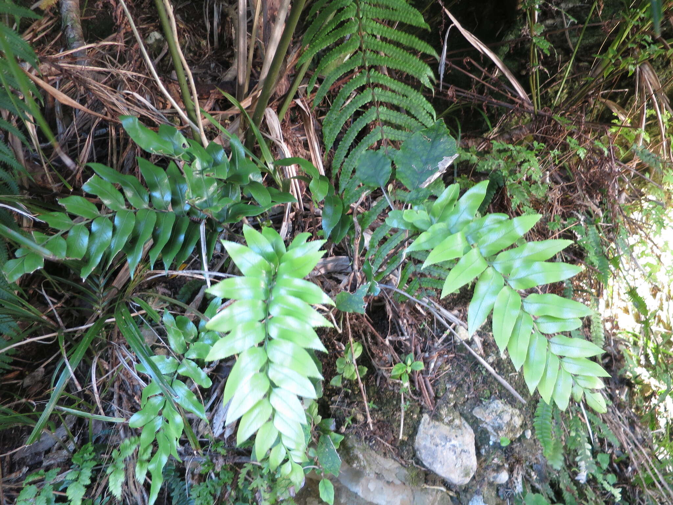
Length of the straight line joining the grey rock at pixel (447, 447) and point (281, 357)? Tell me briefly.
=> Roughly 0.387 m.
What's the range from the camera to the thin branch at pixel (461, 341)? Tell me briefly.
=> Maybe 0.697 m.
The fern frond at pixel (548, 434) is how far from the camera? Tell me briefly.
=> About 0.685 m.
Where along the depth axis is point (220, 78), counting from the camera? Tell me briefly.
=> Close to 0.754 m.
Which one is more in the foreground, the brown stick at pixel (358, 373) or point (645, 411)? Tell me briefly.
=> It looks like the brown stick at pixel (358, 373) is nearer.
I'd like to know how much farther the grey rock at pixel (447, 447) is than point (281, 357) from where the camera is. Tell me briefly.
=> Around 0.260 m deeper.
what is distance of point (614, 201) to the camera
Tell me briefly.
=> The depth is 0.798 m.
